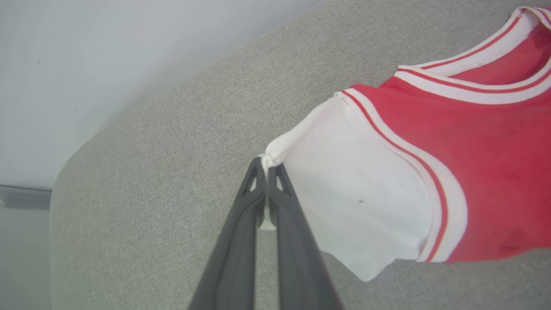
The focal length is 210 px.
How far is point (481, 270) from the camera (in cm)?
14.6
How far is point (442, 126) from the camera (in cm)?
17.7
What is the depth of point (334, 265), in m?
0.167
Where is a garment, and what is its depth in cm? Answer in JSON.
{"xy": [416, 157], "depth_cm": 16.5}
